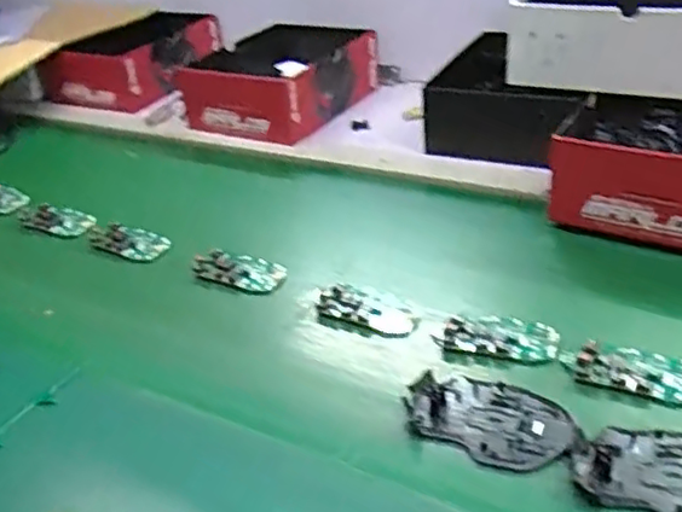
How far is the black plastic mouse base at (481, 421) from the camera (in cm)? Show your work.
Edges: (402, 401), (582, 442)
Real size ~ 13.2 cm
Apparent size = sqrt((582 - 402)**2 + (442 - 401)**2) = 185 px
Focal length ~ 720 px
Distance = focal length * real size / apparent size = 720 * 13.2 / 185 = 51.4 cm
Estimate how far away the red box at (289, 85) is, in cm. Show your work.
Edges: (174, 76), (375, 88)
Real size ~ 29.7 cm
Apparent size = sqrt((375 - 174)**2 + (88 - 76)**2) = 201 px
Distance = focal length * real size / apparent size = 720 * 29.7 / 201 = 106.4 cm
